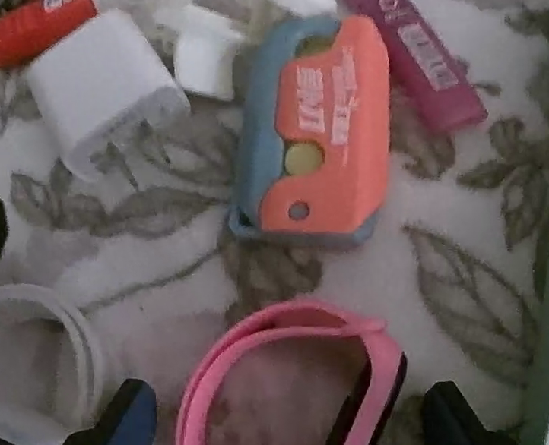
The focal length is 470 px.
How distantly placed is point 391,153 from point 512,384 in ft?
0.251

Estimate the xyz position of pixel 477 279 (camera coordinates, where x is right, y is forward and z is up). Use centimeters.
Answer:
(5.8, 12.4, -1.5)

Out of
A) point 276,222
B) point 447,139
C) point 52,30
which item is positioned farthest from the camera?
point 52,30

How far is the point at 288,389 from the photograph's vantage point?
121mm

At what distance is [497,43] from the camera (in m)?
0.147

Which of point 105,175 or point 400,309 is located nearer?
point 400,309

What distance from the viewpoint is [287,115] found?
0.124 metres

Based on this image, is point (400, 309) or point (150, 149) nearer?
point (400, 309)

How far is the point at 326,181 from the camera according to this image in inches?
4.58

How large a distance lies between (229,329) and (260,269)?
0.019 meters

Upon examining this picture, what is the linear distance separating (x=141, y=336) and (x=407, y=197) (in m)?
0.088

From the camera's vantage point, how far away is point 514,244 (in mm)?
125

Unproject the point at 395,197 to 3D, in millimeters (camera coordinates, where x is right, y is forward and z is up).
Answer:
(35, 133, 7)

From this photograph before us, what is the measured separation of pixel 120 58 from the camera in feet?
0.432

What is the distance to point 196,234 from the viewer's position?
138 millimetres

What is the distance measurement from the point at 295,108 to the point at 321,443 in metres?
0.091

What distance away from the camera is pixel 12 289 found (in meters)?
0.125

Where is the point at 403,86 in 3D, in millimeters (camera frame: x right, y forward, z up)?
(41, 141, 44)

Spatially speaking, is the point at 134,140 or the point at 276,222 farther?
the point at 134,140

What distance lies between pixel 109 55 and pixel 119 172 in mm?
39

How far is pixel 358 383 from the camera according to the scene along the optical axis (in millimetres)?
110

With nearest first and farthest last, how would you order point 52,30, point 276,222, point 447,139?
point 276,222, point 447,139, point 52,30
